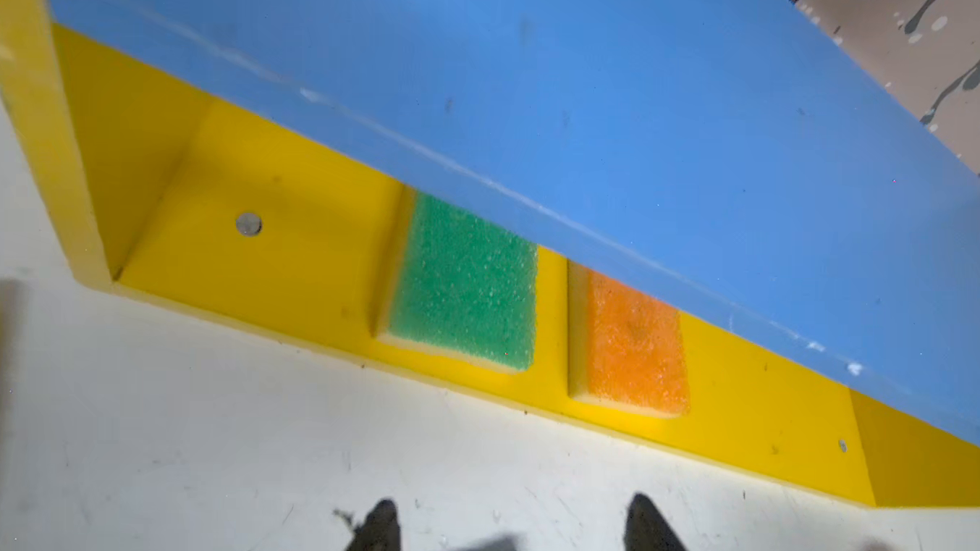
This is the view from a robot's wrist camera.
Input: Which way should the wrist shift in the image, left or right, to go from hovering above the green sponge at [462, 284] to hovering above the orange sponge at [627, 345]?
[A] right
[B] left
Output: [A] right
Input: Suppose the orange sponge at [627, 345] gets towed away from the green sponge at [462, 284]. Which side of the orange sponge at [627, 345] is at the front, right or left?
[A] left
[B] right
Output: [B] right
